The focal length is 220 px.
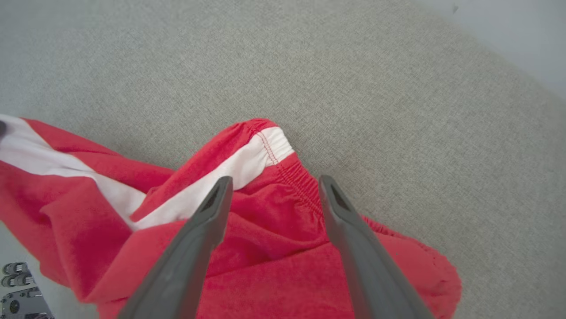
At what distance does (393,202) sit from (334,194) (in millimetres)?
79

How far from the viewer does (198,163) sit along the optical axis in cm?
13.5

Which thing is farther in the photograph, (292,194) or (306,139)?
(306,139)

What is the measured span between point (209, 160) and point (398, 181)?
128 millimetres

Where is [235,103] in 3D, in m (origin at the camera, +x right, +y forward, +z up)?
(-0.037, 0.172, 0.044)

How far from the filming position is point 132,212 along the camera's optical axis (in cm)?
13.0

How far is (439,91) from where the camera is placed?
0.168 m

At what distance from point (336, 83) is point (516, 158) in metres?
0.145

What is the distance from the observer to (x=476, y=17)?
287mm

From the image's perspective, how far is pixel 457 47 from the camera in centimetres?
18.3

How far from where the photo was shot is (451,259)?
136 millimetres

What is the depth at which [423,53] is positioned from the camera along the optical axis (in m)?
0.179

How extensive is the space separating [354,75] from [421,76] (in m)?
0.055

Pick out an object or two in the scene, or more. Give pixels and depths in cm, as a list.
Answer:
- elastic waistband [300,181]: 13.6 cm

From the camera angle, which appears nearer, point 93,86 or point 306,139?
point 306,139

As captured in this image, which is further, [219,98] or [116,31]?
[116,31]

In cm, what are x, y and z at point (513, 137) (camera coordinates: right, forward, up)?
(17.7, 15.7, 1.6)

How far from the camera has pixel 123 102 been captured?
0.607 ft
